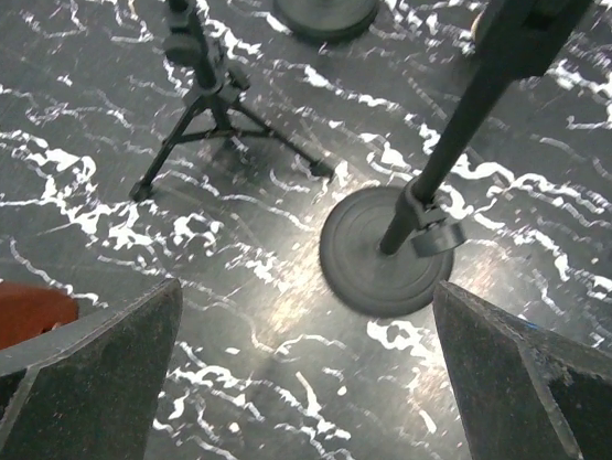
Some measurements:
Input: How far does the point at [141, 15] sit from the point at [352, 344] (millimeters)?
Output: 389 millimeters
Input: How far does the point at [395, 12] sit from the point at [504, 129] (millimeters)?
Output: 165 millimeters
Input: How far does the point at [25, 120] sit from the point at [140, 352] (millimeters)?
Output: 401 millimeters
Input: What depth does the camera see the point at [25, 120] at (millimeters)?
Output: 417 millimeters
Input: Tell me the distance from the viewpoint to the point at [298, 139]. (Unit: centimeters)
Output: 40.8 centimeters
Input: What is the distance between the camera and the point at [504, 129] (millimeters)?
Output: 408 millimeters
